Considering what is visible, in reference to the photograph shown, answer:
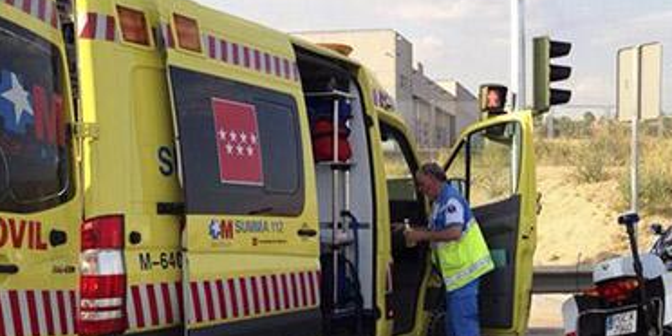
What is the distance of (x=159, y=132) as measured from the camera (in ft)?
15.0

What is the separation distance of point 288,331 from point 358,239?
4.70 ft

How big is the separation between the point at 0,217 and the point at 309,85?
3.06 meters

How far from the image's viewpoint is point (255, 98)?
17.0 ft

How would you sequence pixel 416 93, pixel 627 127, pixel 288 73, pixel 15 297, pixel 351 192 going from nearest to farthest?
1. pixel 15 297
2. pixel 288 73
3. pixel 351 192
4. pixel 627 127
5. pixel 416 93

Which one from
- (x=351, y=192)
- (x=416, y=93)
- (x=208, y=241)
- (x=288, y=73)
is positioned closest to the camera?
(x=208, y=241)

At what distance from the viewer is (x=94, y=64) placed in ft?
13.9

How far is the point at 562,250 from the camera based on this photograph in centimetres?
1487

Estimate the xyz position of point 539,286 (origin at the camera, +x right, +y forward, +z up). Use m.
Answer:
(2.15, 10.09, -1.25)

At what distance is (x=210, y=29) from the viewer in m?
4.91

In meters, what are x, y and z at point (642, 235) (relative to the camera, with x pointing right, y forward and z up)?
(4.52, 14.10, -1.00)

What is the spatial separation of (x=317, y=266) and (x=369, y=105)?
4.66 feet

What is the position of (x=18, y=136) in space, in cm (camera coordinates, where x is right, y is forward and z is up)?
(-132, 403, 13)

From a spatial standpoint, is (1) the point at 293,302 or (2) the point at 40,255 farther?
(1) the point at 293,302

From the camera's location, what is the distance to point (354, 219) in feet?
21.4

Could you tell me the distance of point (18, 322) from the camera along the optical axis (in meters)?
3.88

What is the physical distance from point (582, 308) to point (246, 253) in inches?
99.9

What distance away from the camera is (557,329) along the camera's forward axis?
10382 millimetres

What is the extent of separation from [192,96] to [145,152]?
1.36 feet

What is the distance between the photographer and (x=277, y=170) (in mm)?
5287

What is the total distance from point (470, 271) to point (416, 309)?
2.00 feet

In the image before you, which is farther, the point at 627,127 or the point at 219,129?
the point at 627,127

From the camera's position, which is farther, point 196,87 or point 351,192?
point 351,192
